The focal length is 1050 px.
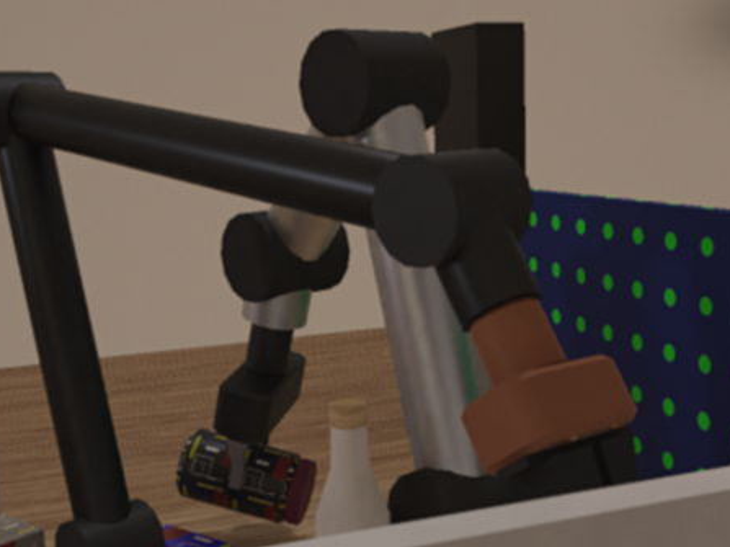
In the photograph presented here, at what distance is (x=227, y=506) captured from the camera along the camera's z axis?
3.608ft

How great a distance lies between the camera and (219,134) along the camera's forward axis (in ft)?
2.34

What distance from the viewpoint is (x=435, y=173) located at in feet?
1.88

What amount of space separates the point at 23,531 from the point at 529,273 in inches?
26.10

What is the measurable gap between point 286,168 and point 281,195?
1.9 centimetres

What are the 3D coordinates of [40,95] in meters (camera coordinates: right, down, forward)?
(-0.262, -0.143, 0.855)

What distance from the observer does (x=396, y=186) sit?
593 millimetres

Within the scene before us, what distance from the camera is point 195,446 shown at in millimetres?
1099

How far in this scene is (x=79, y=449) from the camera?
87.9cm

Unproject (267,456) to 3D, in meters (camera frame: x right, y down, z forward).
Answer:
(-0.102, 0.191, 1.096)

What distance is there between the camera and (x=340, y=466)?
819 mm

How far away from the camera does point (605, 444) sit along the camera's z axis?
55.0cm

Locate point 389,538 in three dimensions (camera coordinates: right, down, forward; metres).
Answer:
(0.008, 0.086, 0.341)

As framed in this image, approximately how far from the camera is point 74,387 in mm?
881
